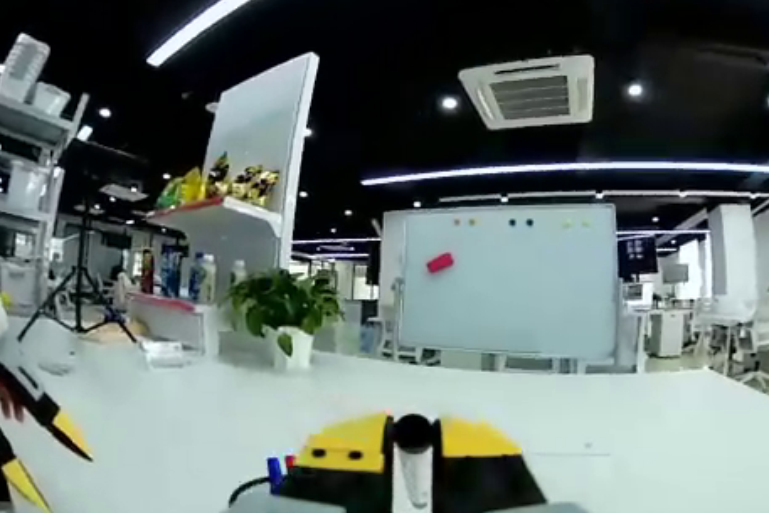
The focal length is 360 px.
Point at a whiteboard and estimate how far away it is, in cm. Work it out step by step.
Pixel: (507, 280)
Opposite edges: (499, 206), (499, 354)
Size in pixels = 354 − 206 = 148 px
True size ≈ 59.3 cm
Depth = focal length × true size ÷ size in pixels = 360 × 59.3 ÷ 148 = 144.2 cm
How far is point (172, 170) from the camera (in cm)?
431.6
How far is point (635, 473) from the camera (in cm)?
33.5
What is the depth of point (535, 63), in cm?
200.8
